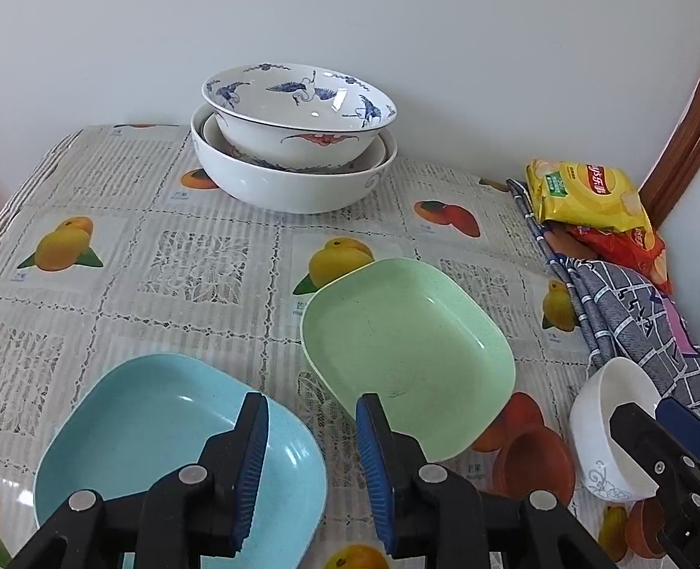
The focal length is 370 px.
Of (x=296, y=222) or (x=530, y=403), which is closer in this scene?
(x=530, y=403)

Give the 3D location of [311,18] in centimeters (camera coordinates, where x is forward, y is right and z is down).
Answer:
(34.3, -3.5, -30.5)

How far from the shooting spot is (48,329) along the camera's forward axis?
0.656ft

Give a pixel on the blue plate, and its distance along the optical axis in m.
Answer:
(146, 429), 0.177 m

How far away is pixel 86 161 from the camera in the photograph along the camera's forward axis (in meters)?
0.33

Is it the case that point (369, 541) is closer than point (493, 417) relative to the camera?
Yes

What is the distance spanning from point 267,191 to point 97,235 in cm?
15.5

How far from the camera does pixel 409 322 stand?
11.40 inches

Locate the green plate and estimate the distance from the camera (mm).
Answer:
(408, 356), 269 mm

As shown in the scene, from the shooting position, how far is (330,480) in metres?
0.20

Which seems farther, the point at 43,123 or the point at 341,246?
the point at 43,123

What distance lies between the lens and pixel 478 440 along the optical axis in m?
0.24

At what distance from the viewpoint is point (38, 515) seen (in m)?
0.11

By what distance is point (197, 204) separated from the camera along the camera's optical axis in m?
0.32

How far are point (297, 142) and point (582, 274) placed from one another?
1.049 ft

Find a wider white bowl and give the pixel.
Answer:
[294, 181]

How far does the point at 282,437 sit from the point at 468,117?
457 mm

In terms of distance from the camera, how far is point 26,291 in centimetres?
21.2

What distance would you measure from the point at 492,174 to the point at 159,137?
0.46 metres

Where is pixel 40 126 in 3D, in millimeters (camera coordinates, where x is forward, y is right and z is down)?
(349, -420, -236)

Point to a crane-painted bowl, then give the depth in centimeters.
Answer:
[300, 111], 38.3 centimeters
